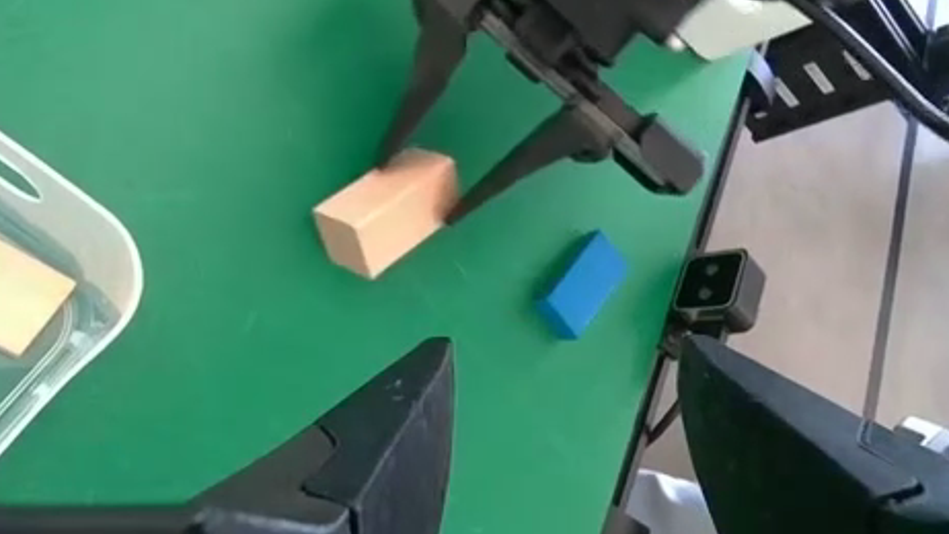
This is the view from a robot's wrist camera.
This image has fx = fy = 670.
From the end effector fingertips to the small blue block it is 25.9 cm.
